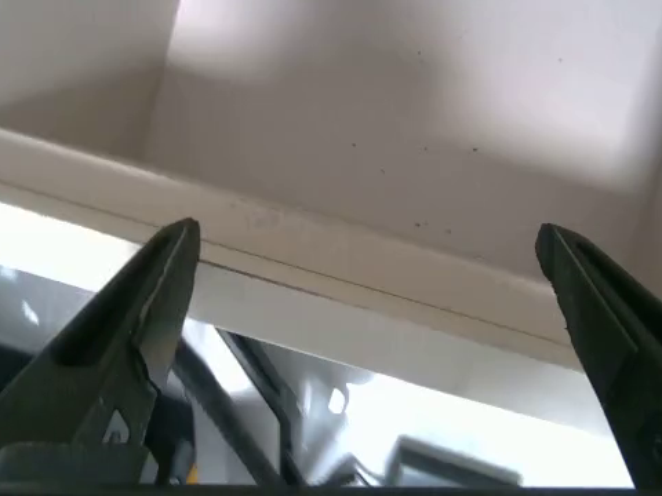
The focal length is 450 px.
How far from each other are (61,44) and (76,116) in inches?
1.37

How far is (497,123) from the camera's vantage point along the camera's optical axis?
30.3 centimetres

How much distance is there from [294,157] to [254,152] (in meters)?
0.03

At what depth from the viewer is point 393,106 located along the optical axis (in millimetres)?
304

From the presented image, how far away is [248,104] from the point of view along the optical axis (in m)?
0.30

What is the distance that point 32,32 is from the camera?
191 mm

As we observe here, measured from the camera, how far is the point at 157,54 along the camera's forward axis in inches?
11.36

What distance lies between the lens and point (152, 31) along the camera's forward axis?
275 mm

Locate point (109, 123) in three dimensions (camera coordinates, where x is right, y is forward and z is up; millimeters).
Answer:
(-126, 258, 71)

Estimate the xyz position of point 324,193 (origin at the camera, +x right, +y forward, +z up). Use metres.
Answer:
(-0.004, 0.306, 0.037)

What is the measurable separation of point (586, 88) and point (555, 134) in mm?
36

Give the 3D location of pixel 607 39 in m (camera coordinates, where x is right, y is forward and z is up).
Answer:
(0.184, 0.294, 0.139)

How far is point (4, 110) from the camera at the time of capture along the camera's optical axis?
18.9cm

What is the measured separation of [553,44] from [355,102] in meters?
0.14

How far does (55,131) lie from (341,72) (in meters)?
0.17

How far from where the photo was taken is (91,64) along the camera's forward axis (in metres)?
0.23

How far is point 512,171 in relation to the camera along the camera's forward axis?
0.30m

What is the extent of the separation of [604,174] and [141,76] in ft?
1.01
